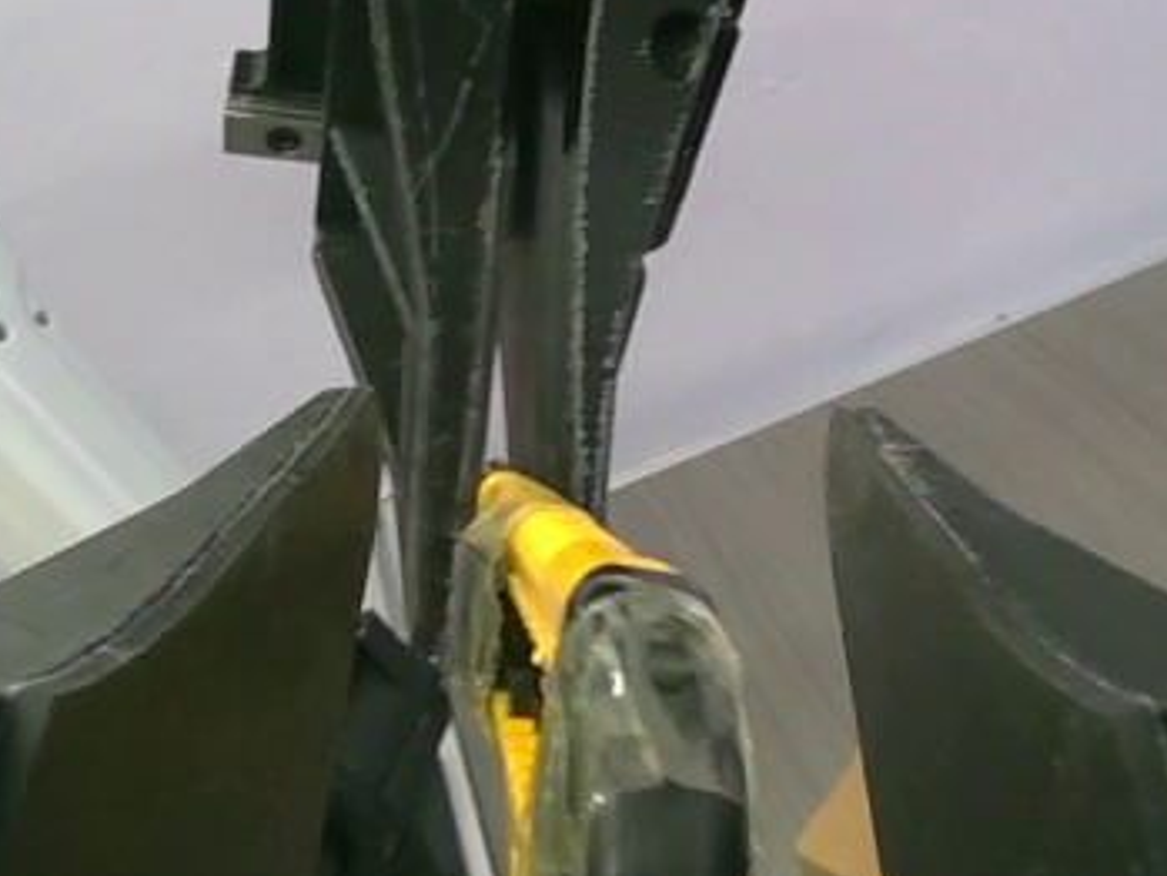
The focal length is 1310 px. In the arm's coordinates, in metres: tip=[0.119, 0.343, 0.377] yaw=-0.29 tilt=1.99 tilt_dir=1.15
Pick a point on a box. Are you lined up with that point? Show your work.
Box: at (840, 870)
Where the gripper would land if it went straight down: below the picture
Error right in the picture: about 0.007 m
Error up in the picture: about 0.082 m
Picture right, in the arm's axes = (cos(yaw), sin(yaw)) = (cos(-0.29), sin(-0.29)) = (0.958, -0.286)
Picture up, in the arm's axes = (-sin(yaw), cos(yaw)) = (0.286, 0.958)
Move = error right * picture right + error up * picture up = 0.007 * (0.958, -0.286) + 0.082 * (0.286, 0.958) = (0.030, 0.077) m
New position = tip + move = (0.119, 0.343) + (0.030, 0.077) = (0.149, 0.420) m
Distance to move = sqrt(0.030^2 + 0.077^2) = 0.083 m
Lined up (within 0.02 m)? 0.083 >= 0.02, so no
